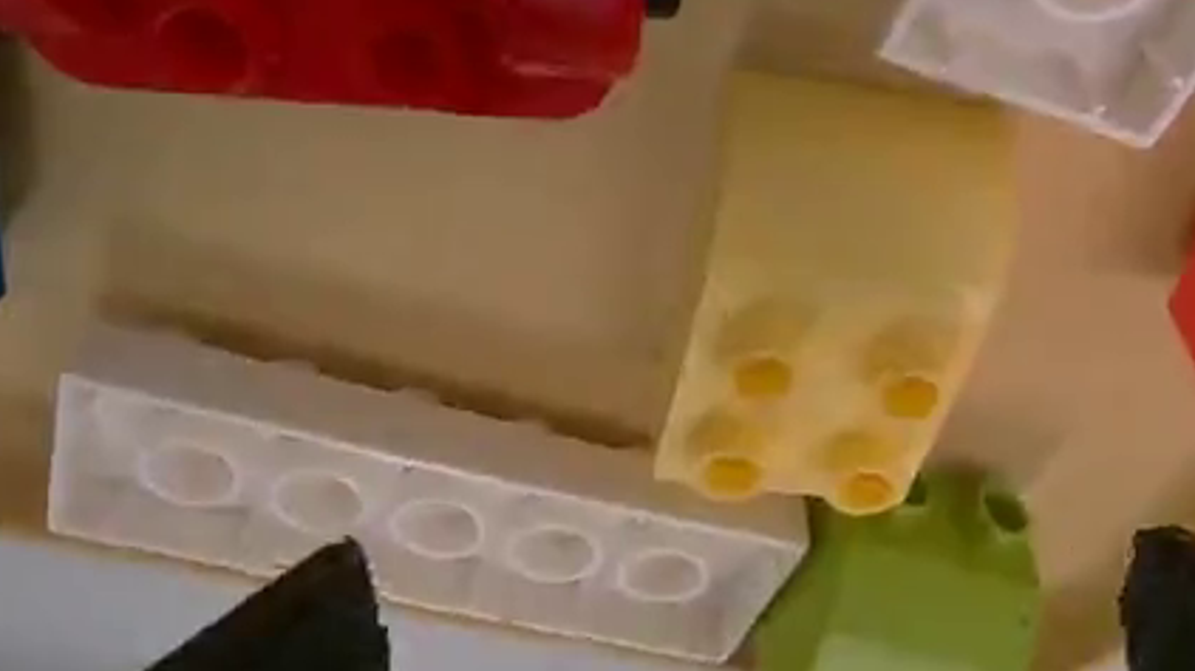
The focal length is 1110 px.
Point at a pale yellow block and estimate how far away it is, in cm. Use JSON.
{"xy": [859, 230], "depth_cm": 11.5}
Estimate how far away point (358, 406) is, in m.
0.14
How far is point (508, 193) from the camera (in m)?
0.13
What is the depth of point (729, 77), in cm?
12.3
